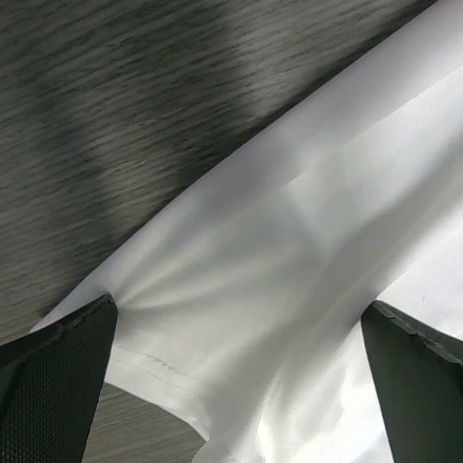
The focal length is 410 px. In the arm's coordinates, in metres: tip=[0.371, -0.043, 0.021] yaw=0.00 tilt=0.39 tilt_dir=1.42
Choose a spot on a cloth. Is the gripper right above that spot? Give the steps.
Cloth: at (422, 184)
Going straight down, the gripper lands at: (241, 302)
Gap right in the picture: about 0.057 m
Gap up in the picture: about 0.045 m
Picture right, in the arm's axes = (cos(yaw), sin(yaw)) = (cos(0.00), sin(0.00)) = (1.000, 0.000)
Picture up, in the arm's axes = (-sin(yaw), cos(yaw)) = (0.000, 1.000)
Move = gap right * picture right + gap up * picture up = 0.057 * (1.000, 0.000) + 0.045 * (0.000, 1.000) = (0.057, 0.045) m
Goal = tip + move = (0.371, -0.043) + (0.057, 0.045) = (0.428, 0.002) m
Distance to move = sqrt(0.057^2 + 0.045^2) = 0.073 m
Lined up (within 0.02 m)? 0.073 >= 0.02, so no
